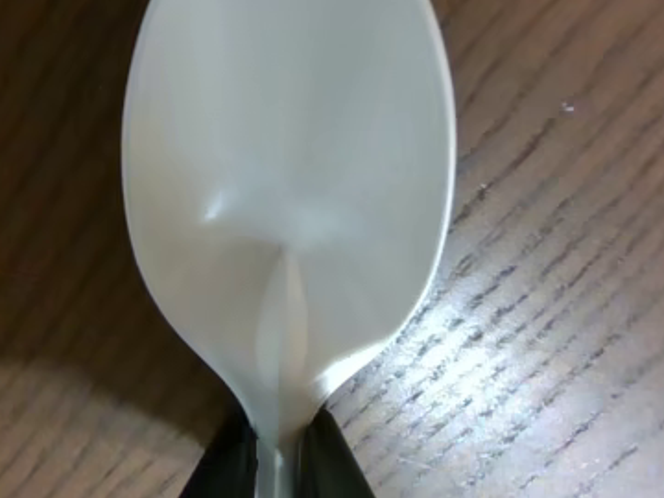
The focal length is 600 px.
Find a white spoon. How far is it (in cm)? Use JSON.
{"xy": [288, 115], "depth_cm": 7.3}
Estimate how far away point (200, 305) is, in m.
0.081
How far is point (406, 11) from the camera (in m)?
0.068
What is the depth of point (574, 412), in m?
0.093
